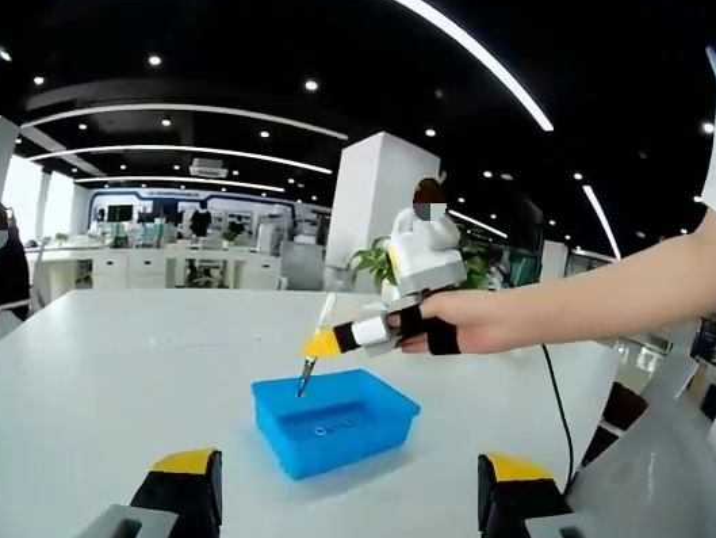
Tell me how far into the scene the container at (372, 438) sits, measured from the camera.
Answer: The container at (372, 438) sits about 262 mm away.
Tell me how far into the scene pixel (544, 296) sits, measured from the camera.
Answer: Pixel (544, 296) sits about 210 mm away.
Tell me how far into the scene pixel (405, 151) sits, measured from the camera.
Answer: Pixel (405, 151) sits about 3475 mm away.
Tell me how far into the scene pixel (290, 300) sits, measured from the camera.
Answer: Pixel (290, 300) sits about 1028 mm away.
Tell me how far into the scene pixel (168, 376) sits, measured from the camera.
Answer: Pixel (168, 376) sits about 349 mm away.
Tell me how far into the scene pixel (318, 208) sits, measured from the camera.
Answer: Pixel (318, 208) sits about 5260 mm away.
